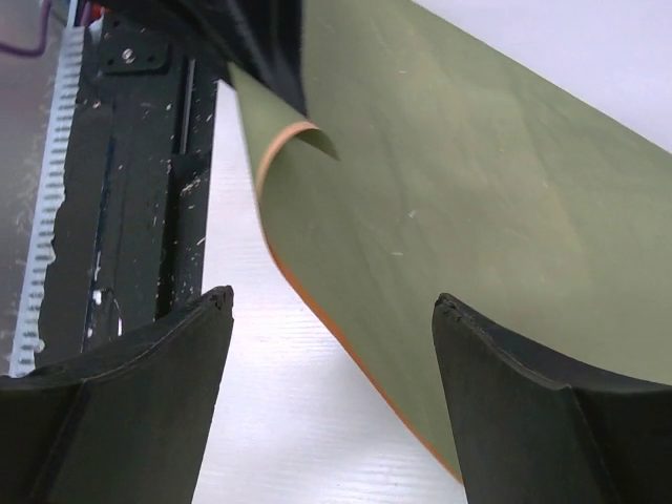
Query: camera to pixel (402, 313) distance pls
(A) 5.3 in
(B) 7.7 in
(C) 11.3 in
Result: C
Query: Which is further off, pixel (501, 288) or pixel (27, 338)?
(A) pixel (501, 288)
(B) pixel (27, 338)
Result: B
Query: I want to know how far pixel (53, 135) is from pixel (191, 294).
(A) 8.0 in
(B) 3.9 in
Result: A
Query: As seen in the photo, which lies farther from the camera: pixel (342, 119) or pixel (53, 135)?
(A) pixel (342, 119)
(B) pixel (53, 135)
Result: B
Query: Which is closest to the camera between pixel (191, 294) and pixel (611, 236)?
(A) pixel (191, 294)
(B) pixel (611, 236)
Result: B
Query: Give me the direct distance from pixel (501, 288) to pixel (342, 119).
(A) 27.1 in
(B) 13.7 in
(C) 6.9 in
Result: C
